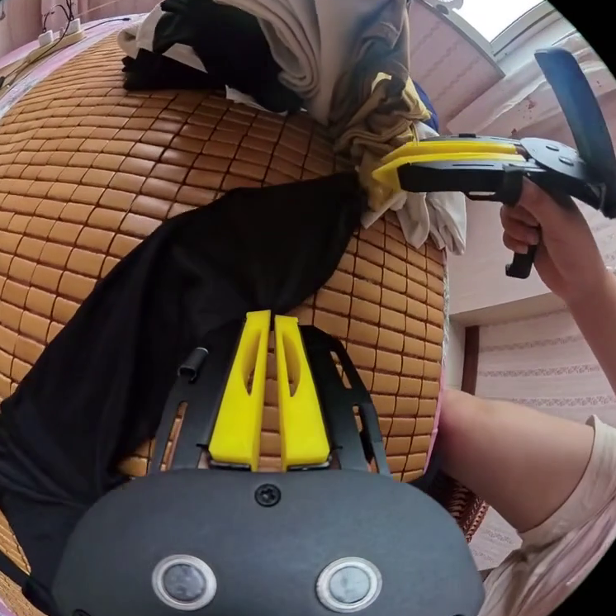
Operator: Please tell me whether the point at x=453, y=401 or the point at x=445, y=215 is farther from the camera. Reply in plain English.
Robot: My answer is the point at x=453, y=401.
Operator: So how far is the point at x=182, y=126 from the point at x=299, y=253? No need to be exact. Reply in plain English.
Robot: They're about 24 centimeters apart.
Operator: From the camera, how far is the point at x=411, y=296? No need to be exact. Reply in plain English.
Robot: Estimated at 31 centimeters.
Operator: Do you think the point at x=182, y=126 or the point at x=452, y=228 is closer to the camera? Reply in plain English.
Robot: the point at x=182, y=126
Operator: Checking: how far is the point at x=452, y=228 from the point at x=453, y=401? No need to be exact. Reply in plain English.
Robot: About 31 centimeters.
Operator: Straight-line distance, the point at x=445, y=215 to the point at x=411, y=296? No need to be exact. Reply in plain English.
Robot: 14 centimeters or so.
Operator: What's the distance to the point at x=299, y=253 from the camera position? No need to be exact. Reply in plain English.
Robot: Maybe 24 centimeters.
